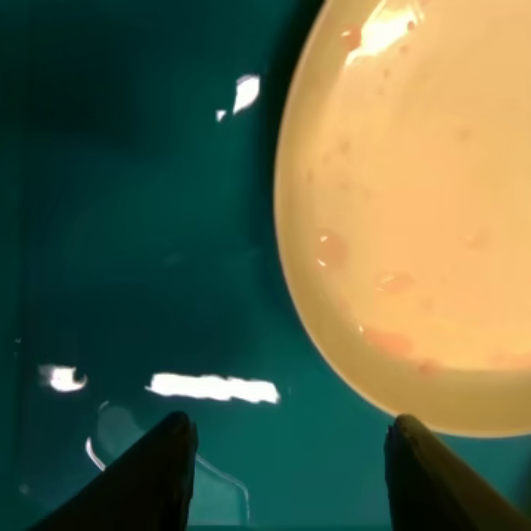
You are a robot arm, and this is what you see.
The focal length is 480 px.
Advance the TCP 50 mm along its approach direction: would it remain short of the tray at pixel 118,95?
Answer:
Yes
Should you shift left or right to be lined up with the tray at pixel 118,95? Answer in a sentence.
Answer:
To grasp the tray at pixel 118,95, the jaws have to slide left.
Vertically, in the gripper's view, how far is the tray at pixel 118,95 from the jaws' center line in mm? Answer in a sentence.
Answer:
The up/down offset of the tray at pixel 118,95 from the tool axis, in the gripper frame, is 57 mm up.
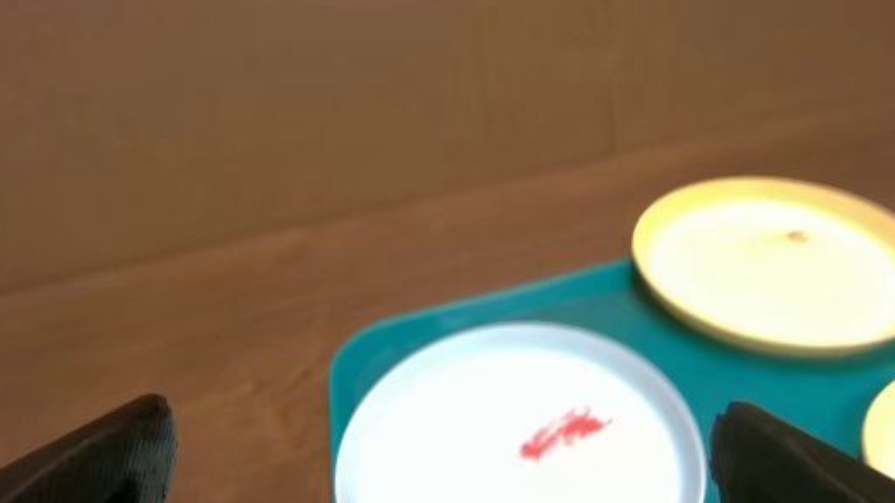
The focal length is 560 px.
Advance the TCP 290 mm along its approach direction: would it remain short of the tray at pixel 817,392?
Answer:
No
Should you shift left or right to be lined up with the tray at pixel 817,392? Answer in a sentence.
Answer:
To grasp the tray at pixel 817,392, the jaws have to slide right.
Vertically, in the gripper's view, how far is the plate at pixel 521,433 from the jaws' center line in mm? Answer in a sentence.
Answer:
The up/down offset of the plate at pixel 521,433 from the tool axis, in the gripper frame, is 169 mm down.
